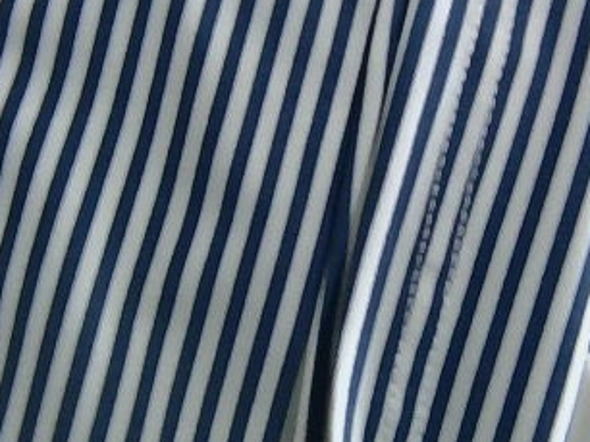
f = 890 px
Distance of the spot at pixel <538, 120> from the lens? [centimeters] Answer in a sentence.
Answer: The camera sees the spot at pixel <538, 120> at a depth of 17.1 centimeters.
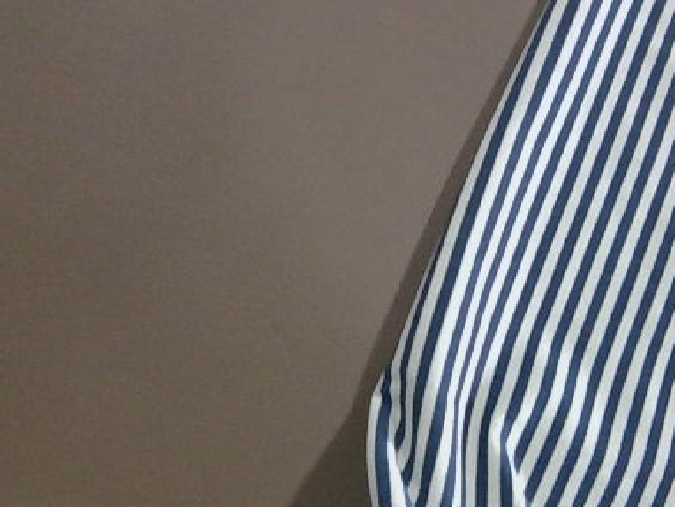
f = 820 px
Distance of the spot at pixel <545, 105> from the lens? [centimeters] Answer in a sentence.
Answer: The camera sees the spot at pixel <545, 105> at a depth of 22.8 centimeters.
